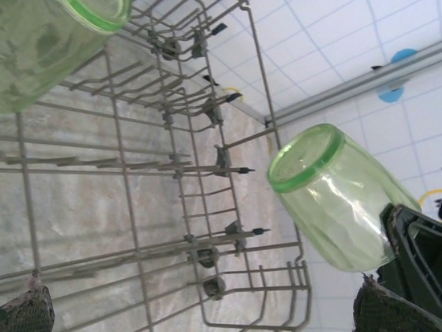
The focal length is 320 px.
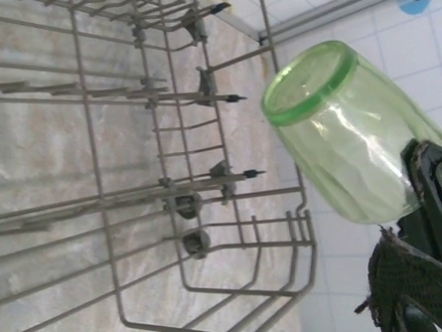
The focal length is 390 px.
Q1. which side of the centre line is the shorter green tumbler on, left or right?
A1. right

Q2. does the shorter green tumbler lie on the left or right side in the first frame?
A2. right

